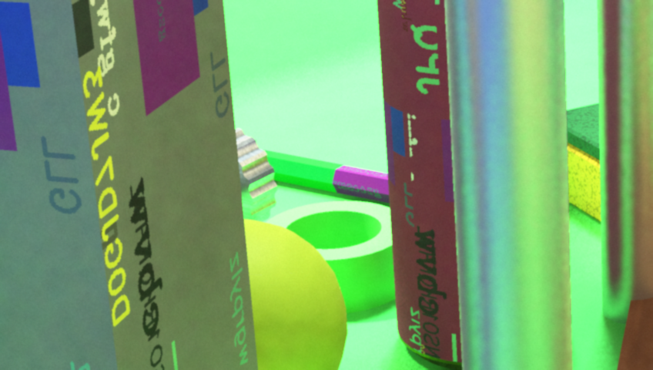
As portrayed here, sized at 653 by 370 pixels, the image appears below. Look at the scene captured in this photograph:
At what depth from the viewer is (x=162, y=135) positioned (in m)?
0.41

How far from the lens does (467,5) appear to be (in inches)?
11.43

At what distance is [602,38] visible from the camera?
1.751 feet

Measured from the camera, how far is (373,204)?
24.26 inches

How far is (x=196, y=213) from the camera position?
16.79 inches

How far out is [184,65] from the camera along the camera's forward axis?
415mm

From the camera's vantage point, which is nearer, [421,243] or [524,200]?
[524,200]

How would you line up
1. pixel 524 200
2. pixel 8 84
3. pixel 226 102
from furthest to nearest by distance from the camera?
pixel 226 102 → pixel 8 84 → pixel 524 200

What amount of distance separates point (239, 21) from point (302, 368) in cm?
43.1

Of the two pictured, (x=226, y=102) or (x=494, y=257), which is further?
(x=226, y=102)

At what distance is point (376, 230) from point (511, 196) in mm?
308

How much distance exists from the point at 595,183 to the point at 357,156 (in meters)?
0.12

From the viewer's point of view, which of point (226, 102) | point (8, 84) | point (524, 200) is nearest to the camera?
point (524, 200)

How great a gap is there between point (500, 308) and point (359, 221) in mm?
305

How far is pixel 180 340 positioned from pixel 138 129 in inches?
2.20

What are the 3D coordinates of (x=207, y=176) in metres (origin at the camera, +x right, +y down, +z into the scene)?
(-0.028, -0.002, 0.430)

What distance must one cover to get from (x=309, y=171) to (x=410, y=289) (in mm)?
151

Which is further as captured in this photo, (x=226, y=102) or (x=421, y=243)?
(x=421, y=243)

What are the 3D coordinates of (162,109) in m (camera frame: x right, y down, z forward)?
(-0.037, -0.017, 0.406)

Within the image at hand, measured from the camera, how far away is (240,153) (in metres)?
0.63

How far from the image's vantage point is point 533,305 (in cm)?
30.7

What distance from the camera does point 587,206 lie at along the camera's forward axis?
63.9cm

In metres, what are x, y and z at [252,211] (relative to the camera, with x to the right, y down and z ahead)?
(-0.025, 0.009, 0.633)
